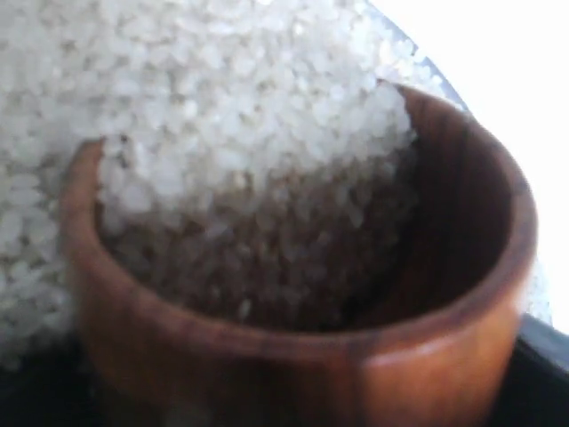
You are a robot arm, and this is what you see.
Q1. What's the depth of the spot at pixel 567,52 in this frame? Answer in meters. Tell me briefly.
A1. In this image, the depth of the spot at pixel 567,52 is roughly 0.169 meters.

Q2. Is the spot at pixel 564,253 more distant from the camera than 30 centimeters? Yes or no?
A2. no

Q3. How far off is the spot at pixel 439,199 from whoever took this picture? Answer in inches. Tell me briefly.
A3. Along the camera's viewing axis, the spot at pixel 439,199 is 3.9 inches out.

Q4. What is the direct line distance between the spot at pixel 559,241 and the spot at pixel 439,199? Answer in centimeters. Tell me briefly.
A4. Straight-line distance, the spot at pixel 559,241 to the spot at pixel 439,199: 10.0 centimeters.

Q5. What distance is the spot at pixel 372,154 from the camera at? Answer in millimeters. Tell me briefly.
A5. The distance between the lens and the spot at pixel 372,154 is 98 millimeters.

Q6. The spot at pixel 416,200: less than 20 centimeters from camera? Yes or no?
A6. yes

